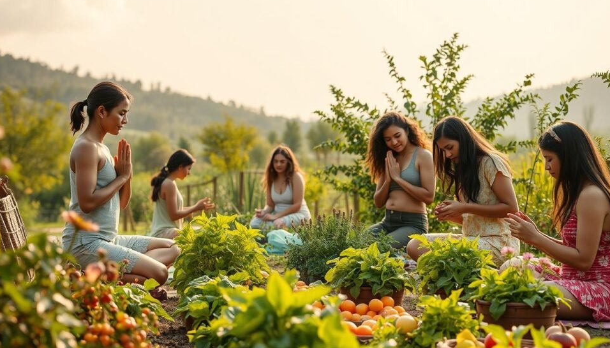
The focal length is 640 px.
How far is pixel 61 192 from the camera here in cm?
2924

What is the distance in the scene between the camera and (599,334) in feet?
12.5

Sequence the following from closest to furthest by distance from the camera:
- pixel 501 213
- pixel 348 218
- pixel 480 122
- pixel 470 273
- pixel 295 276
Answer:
1. pixel 295 276
2. pixel 470 273
3. pixel 501 213
4. pixel 348 218
5. pixel 480 122

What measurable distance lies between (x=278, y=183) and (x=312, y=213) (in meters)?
6.19

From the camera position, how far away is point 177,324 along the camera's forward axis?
13.8 feet

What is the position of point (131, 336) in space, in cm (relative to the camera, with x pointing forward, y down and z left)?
(228, 58, 61)

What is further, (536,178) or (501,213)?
(536,178)

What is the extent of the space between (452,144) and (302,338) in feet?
11.4

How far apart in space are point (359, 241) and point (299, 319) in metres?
3.52

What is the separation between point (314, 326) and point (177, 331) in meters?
2.29

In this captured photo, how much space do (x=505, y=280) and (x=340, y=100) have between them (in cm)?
504

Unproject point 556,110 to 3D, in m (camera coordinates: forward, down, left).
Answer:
(7.19, -0.71, -2.80)

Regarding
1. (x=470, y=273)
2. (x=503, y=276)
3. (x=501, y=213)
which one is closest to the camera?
(x=503, y=276)

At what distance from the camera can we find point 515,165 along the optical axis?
1122 cm

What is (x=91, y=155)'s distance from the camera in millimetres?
4396

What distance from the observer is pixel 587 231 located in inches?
147

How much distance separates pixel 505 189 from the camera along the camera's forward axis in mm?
4969

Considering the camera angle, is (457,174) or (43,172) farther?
(43,172)

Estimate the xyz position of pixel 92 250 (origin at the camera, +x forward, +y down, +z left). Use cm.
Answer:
(449, 54, 149)

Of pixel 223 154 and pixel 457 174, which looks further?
pixel 223 154

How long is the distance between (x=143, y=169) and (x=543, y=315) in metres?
46.0

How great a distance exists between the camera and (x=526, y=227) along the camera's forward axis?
12.7 ft

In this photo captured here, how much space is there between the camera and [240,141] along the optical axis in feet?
77.6
